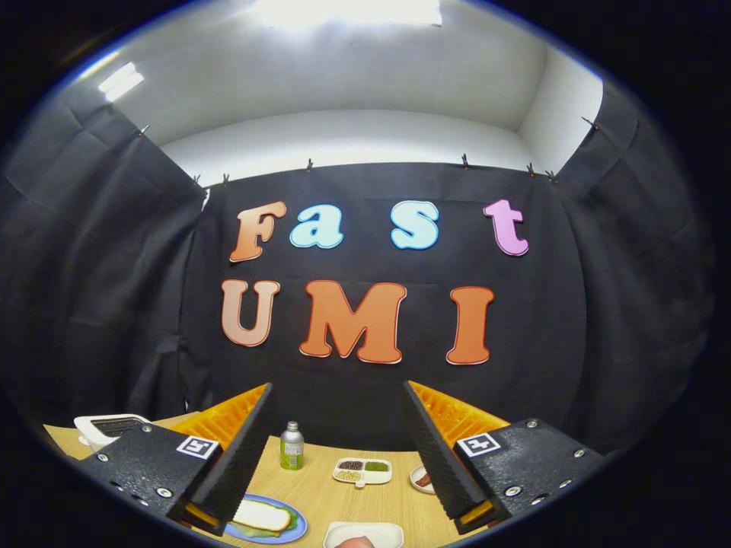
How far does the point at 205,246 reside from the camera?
1213 millimetres

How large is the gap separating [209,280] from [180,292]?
0.195 metres

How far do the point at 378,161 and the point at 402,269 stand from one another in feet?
2.746

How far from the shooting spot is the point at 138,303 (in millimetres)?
798

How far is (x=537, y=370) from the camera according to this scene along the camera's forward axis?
0.703 meters

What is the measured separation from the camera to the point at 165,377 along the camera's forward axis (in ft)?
2.687

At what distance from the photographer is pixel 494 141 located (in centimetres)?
171.1

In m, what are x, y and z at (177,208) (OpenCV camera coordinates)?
(-1.149, -0.491, 1.175)

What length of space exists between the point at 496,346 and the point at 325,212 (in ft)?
3.282

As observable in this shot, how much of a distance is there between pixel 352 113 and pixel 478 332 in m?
2.551

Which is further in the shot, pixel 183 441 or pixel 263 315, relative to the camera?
pixel 263 315

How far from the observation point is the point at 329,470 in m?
0.485

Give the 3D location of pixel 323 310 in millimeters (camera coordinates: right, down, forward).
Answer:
(-159, 157, 926)

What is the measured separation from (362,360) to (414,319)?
0.249 m

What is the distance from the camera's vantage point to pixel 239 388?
89.3 centimetres

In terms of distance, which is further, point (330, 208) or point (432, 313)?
point (330, 208)

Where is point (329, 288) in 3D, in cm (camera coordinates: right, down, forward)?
(-14.0, 6.2, 96.2)

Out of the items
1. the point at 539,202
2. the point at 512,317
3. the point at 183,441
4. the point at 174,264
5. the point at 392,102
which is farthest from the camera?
the point at 392,102

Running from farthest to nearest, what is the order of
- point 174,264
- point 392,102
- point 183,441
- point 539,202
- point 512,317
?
point 392,102, point 174,264, point 539,202, point 512,317, point 183,441

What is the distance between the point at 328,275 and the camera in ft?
3.276

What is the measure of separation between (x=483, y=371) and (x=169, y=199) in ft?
6.077

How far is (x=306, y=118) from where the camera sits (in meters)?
2.134
